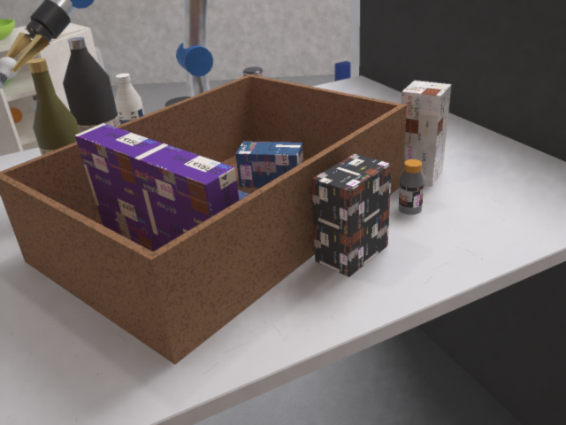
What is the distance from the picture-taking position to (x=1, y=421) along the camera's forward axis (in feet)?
2.163

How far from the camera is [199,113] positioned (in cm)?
114.9

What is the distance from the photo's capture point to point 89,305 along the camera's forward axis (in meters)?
0.833

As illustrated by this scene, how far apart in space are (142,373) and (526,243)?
63.8cm

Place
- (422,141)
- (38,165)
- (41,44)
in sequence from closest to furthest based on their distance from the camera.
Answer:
(38,165) < (422,141) < (41,44)

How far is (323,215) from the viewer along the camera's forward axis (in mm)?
838

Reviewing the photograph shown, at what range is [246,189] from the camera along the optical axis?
44.21 inches

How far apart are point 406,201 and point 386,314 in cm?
28.4

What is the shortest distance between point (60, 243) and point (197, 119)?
0.448 metres

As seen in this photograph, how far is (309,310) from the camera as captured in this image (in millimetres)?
798

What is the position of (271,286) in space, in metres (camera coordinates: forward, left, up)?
(0.845, 0.017, -0.114)

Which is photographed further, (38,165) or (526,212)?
(526,212)

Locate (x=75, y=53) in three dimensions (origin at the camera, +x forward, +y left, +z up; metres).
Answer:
(1.024, 0.389, 0.298)

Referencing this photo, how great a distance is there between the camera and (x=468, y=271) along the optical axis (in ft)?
2.800

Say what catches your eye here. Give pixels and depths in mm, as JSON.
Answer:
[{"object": "bottle", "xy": [411, 188], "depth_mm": 979}]

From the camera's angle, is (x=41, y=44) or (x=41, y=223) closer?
(x=41, y=223)

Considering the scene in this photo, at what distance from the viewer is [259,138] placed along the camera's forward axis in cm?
130.3

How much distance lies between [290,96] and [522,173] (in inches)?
19.99
